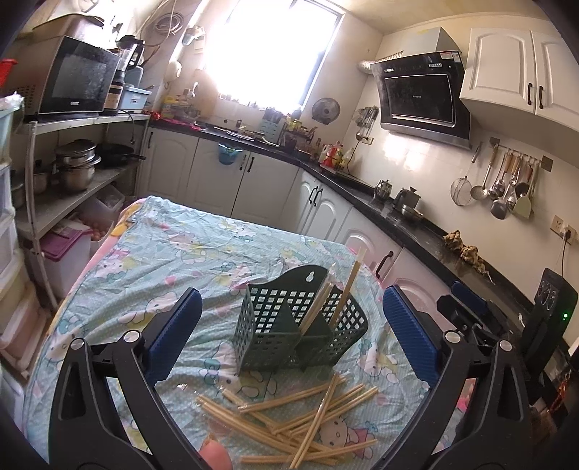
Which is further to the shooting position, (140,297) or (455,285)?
(140,297)

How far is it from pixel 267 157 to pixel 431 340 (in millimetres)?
1706

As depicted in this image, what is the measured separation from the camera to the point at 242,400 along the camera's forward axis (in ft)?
0.749

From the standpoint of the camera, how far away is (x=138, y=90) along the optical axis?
93.1 cm

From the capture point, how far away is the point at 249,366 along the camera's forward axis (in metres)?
0.269

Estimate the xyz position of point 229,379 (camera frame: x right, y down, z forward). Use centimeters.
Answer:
(-8.2, 20.6, 25.2)

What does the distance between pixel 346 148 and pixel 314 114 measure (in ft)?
1.593

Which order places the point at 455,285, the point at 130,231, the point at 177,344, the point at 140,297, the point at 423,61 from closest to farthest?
1. the point at 177,344
2. the point at 455,285
3. the point at 140,297
4. the point at 130,231
5. the point at 423,61

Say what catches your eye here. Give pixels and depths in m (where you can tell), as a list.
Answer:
- black kitchen counter (414, 227)
- light blue cartoon-print cloth (163, 253): 0.434 m
- dark green lattice utensil holder (297, 325)

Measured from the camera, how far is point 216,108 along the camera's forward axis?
72.16 inches

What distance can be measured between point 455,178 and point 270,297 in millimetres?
1294

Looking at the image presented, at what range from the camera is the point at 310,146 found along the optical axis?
212.6cm

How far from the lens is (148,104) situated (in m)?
1.333

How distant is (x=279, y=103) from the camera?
201.9 centimetres

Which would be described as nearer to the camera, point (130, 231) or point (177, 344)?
point (177, 344)

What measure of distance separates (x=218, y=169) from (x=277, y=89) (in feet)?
3.688

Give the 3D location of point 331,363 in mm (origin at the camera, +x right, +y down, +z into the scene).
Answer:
(73, 230, 333)

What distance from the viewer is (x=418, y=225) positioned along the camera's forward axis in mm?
1046
